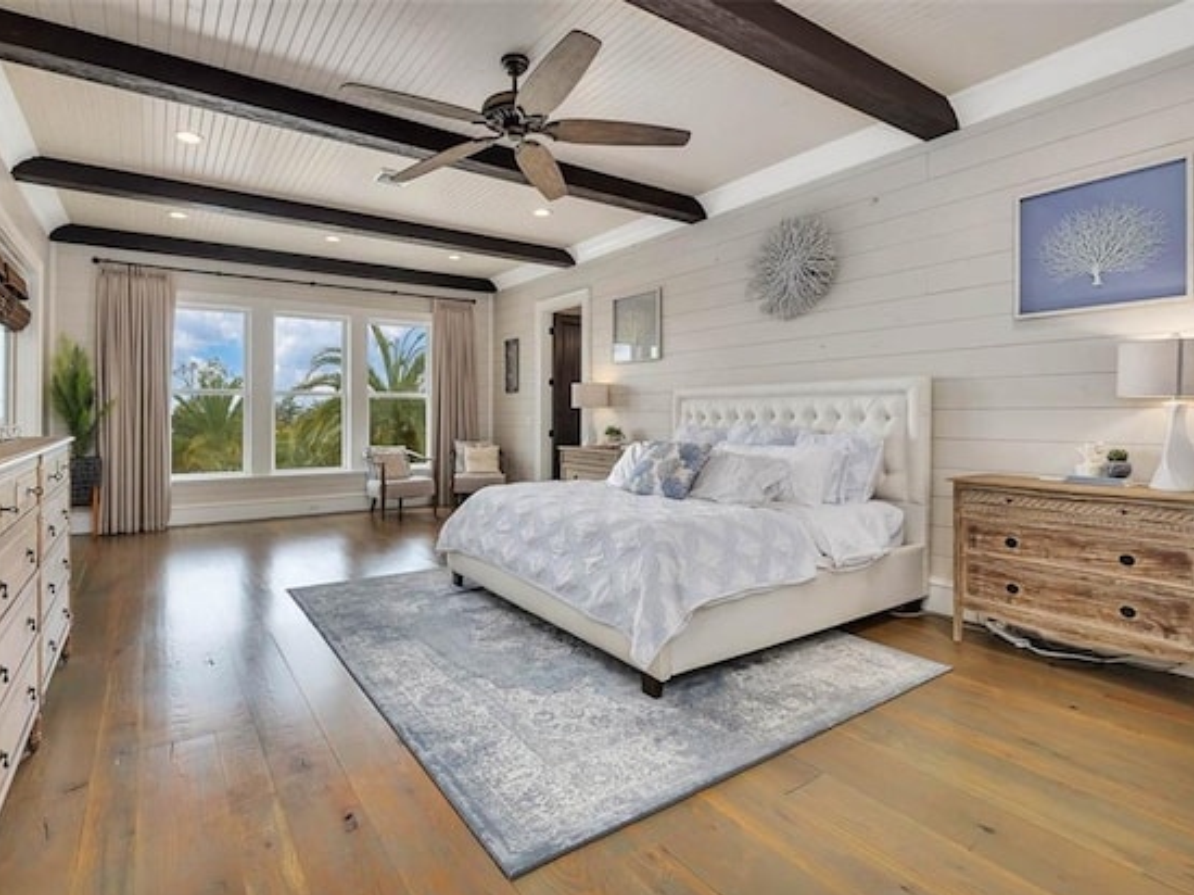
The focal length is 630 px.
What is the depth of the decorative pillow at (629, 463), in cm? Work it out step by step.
Edge pixels: (635, 441), (621, 489)
Actual span ≈ 31.5 cm
Apparent span = sqrt((635 - 621)^2 + (489 - 441)^2) = 50 px
Depth = focal length * actual span / apparent span = 630 * 31.5 / 50 = 396.9 cm
